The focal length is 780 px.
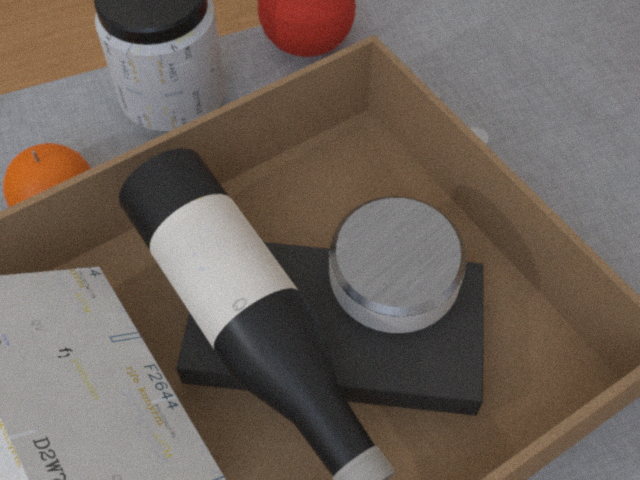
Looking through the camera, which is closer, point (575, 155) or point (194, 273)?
point (194, 273)

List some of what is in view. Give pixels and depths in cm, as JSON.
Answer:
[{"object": "can", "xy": [396, 264], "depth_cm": 47.8}]

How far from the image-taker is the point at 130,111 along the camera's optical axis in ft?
1.999

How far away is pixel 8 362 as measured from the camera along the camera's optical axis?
0.401 metres

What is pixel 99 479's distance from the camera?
378 mm

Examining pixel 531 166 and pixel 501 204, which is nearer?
pixel 501 204

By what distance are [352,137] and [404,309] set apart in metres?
0.195

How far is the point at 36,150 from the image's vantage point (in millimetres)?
539

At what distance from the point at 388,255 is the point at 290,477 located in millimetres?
146

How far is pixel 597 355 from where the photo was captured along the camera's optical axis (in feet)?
1.678

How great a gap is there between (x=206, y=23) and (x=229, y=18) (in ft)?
4.676

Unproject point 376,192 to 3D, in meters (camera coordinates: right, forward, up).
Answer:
(0.042, 0.585, 0.036)

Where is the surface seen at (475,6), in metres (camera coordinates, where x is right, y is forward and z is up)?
(0.140, 0.702, 0.210)

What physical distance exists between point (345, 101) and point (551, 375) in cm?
25.4

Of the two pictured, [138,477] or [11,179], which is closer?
[138,477]

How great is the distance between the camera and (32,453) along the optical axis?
0.370 meters

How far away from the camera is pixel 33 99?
2.104 feet

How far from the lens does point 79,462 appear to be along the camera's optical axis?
14.93 inches
